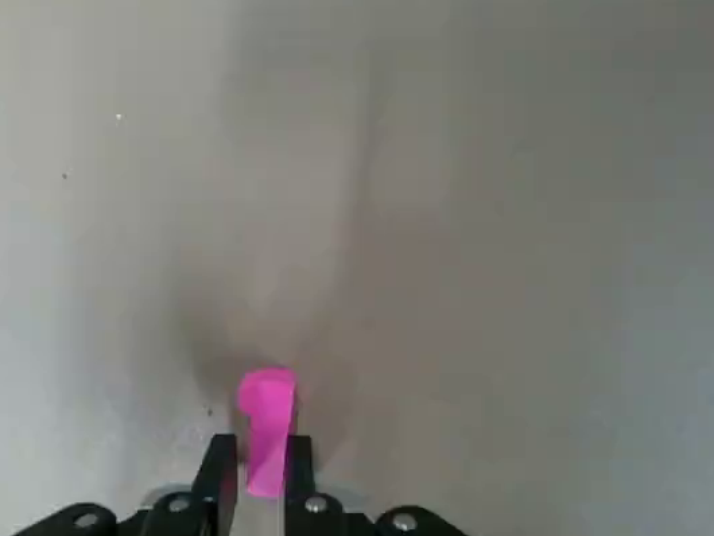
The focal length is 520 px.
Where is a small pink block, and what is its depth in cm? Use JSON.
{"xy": [266, 395], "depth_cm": 15.7}
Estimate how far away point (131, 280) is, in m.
0.162
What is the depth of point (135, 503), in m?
0.175
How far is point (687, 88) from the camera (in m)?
0.142
